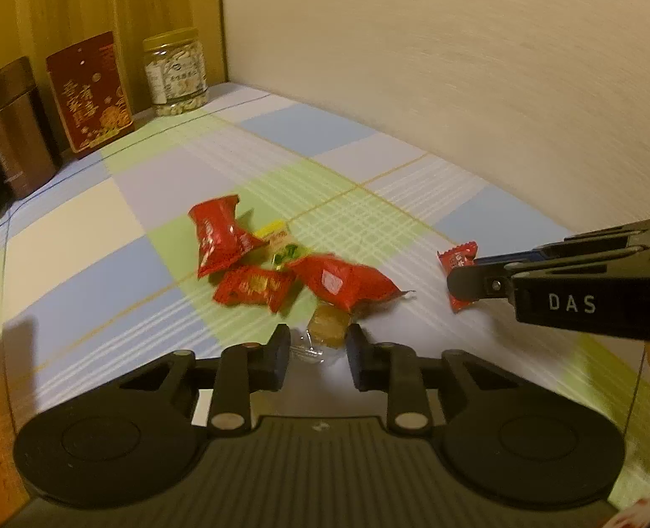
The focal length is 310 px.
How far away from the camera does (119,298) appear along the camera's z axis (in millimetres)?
186

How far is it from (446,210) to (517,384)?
20.8cm

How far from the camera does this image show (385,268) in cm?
20.9

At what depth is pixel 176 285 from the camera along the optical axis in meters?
0.20

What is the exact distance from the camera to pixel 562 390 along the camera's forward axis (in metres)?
0.14

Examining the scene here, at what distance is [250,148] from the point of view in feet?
1.07

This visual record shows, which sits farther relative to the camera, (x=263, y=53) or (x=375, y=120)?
(x=263, y=53)

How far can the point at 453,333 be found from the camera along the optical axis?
174 mm

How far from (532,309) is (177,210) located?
0.872ft

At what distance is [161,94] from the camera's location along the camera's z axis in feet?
1.27

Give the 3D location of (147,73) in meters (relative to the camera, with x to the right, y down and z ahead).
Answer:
(-0.279, -0.299, 0.368)

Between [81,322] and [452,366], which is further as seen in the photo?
[81,322]

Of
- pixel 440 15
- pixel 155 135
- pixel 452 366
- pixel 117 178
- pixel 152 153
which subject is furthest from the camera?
pixel 155 135

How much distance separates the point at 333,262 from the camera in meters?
0.17

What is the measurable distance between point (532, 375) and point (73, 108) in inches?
22.23

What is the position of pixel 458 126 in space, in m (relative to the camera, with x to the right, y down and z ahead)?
(0.143, -0.145, 0.289)

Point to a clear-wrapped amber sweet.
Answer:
(326, 326)

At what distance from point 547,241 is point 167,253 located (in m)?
0.32
